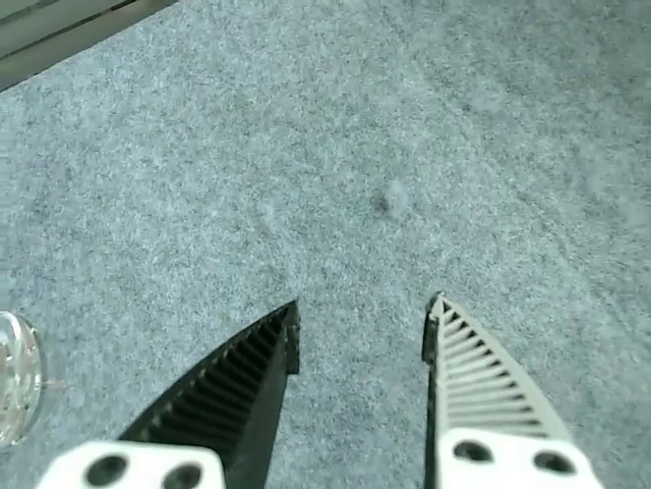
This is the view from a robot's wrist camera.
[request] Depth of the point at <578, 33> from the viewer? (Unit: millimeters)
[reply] 257
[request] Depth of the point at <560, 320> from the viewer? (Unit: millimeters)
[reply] 212
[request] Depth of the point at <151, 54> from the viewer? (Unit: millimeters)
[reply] 272
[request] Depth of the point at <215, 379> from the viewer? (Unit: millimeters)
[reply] 98
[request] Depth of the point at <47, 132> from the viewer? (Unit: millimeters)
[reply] 261
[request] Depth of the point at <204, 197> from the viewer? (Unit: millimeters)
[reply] 243
